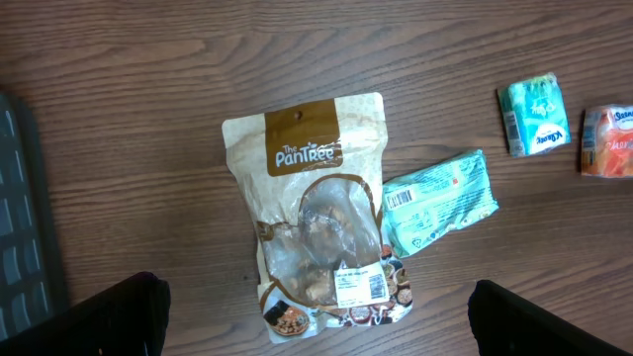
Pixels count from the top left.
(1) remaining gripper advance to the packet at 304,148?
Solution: Estimated 20.2 cm.
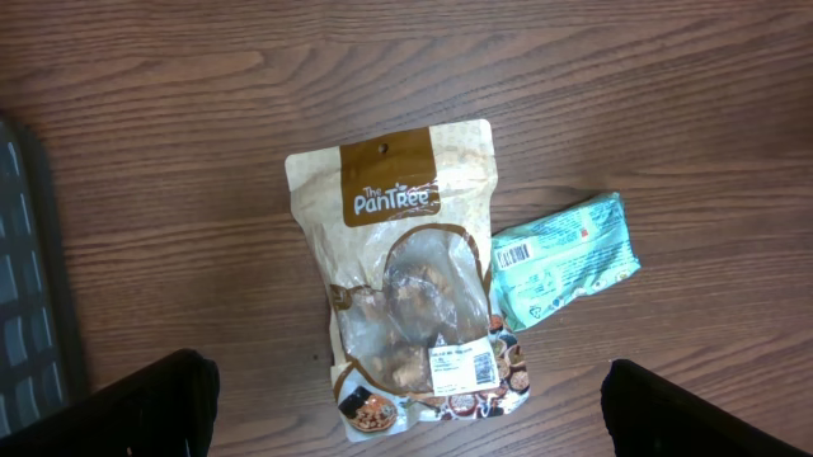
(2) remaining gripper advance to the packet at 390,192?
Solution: Estimated 20.1 cm.
